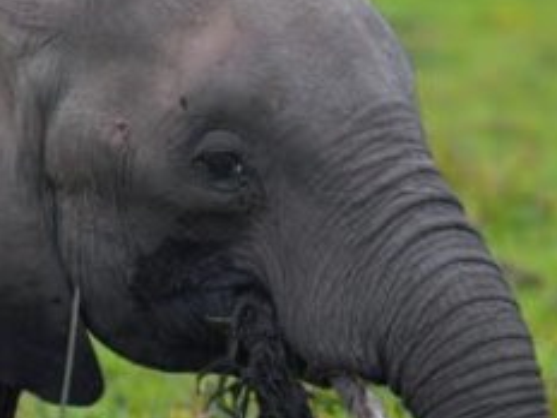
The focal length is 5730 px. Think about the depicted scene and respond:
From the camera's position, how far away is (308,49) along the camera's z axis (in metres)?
9.63

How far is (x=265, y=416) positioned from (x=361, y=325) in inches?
18.9

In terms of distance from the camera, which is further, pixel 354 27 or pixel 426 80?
pixel 426 80

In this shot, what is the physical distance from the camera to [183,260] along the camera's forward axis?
32.8 ft

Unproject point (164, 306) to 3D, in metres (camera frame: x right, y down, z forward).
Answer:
(-0.20, 0.17, 10.04)

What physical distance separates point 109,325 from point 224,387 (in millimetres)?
379

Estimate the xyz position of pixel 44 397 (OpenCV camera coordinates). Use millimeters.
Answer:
(-420, 338, 10278)

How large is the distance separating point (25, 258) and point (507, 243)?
12.6 m

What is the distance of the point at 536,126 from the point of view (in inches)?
1099

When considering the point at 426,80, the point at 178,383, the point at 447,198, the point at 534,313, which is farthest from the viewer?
the point at 426,80

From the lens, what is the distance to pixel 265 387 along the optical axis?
9679 millimetres

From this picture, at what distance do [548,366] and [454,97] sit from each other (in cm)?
1294

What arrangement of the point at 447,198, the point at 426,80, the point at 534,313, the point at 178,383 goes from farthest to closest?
the point at 426,80 > the point at 534,313 > the point at 178,383 > the point at 447,198

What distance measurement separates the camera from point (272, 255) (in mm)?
9698

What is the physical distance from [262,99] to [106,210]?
493 millimetres

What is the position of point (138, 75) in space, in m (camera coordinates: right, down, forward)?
(-0.24, -0.23, 9.94)

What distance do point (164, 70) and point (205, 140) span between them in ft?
0.67

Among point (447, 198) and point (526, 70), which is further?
point (526, 70)

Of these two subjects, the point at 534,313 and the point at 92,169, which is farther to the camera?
the point at 534,313

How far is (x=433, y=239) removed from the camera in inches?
367

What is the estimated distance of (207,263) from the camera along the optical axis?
9930 millimetres

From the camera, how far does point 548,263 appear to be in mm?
21815

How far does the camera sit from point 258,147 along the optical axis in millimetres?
9669
